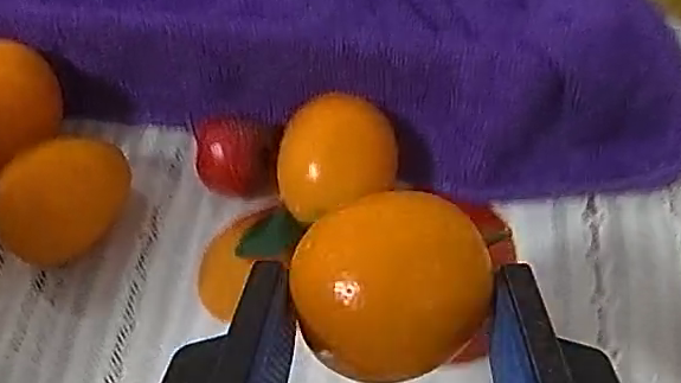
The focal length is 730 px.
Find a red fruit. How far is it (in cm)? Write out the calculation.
Location: (233, 145)
Edge pixels: (235, 117), (235, 196)
Size in the image = 196 - 117 = 79 px
True size: about 2.1 cm
Distance from the camera = focal length * true size / size in the image = 730 * 2.1 / 79 = 19.4 cm
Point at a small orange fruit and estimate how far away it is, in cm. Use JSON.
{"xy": [4, 102], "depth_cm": 18.6}
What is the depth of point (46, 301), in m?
0.18
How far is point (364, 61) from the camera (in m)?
0.19
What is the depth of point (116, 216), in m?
0.20
